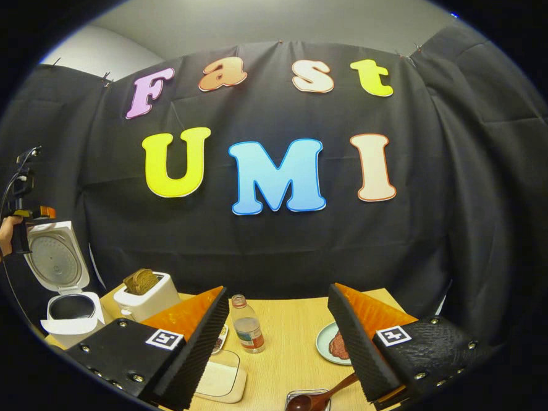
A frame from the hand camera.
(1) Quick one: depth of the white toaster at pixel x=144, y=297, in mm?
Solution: 401
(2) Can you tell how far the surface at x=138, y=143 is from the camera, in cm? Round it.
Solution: 73
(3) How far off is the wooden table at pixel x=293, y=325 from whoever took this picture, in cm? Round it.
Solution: 49
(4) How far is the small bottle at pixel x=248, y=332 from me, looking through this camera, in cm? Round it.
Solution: 35
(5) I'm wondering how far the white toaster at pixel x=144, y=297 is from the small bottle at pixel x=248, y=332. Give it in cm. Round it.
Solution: 30
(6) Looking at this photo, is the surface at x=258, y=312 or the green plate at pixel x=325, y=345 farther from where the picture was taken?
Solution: surface at x=258, y=312
